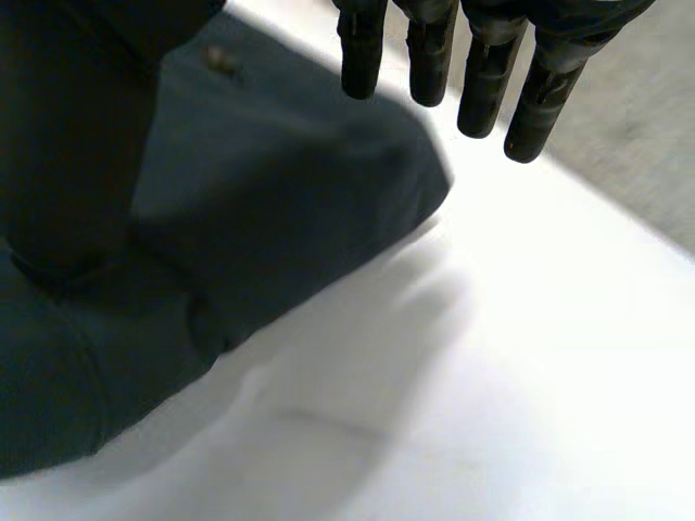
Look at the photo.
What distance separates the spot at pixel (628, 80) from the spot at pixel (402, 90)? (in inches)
approximately 9.9 inches
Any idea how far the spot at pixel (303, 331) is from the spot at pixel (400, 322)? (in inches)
approximately 2.0 inches
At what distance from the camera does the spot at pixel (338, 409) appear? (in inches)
approximately 6.2 inches
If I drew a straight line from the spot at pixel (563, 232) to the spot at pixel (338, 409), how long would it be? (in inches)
approximately 11.6 inches
